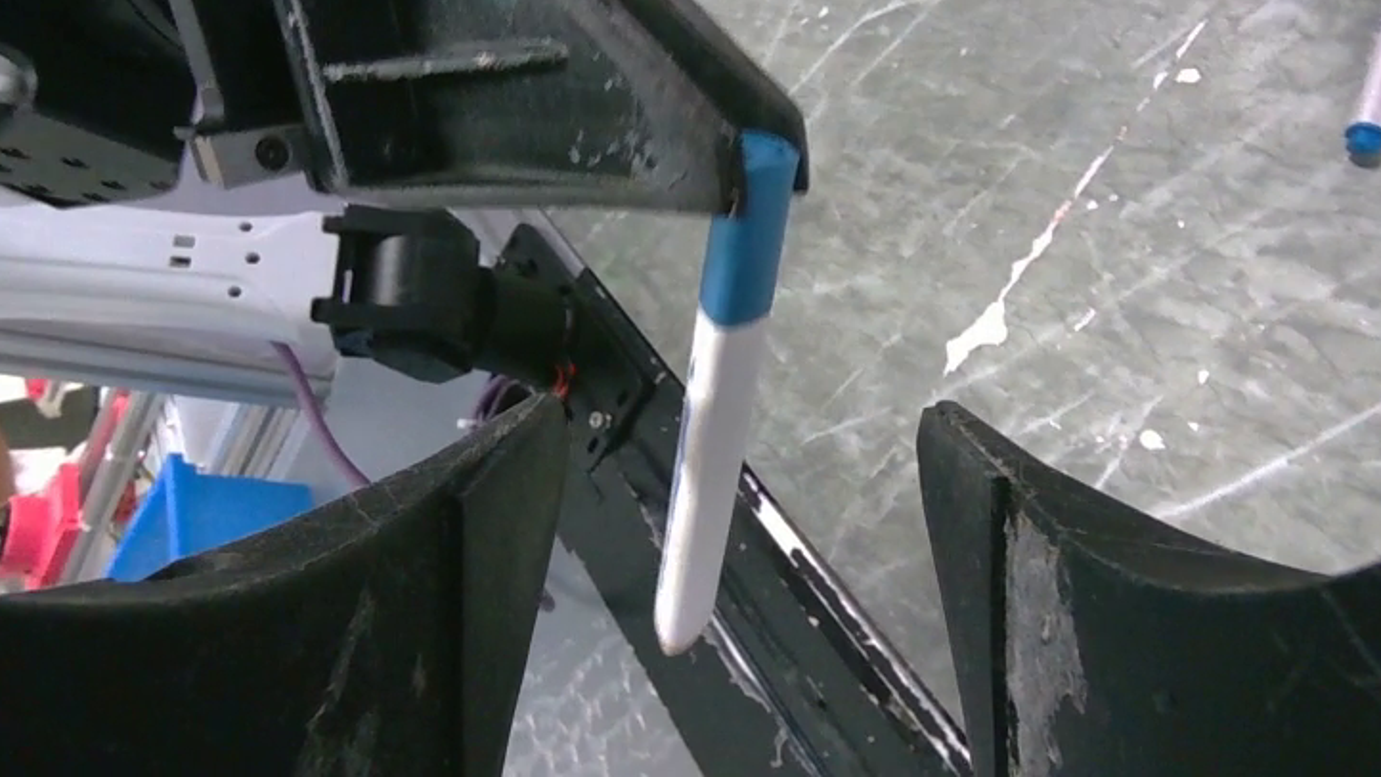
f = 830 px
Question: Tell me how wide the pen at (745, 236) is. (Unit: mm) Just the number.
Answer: 13

